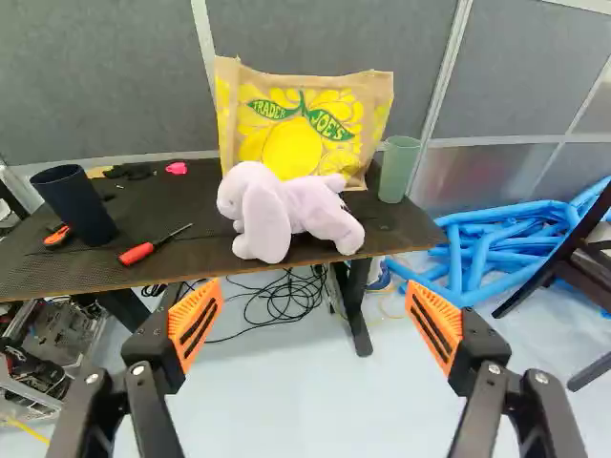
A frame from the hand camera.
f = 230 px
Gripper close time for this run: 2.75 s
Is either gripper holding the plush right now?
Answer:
No, both grippers are empty.
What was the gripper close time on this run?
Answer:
2.75 s
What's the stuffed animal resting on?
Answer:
It's on a dark tabletop.
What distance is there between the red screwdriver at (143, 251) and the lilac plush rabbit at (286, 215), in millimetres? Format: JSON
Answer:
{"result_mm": 333}
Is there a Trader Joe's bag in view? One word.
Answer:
Yes
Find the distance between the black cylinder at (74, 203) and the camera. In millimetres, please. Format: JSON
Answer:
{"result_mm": 458}
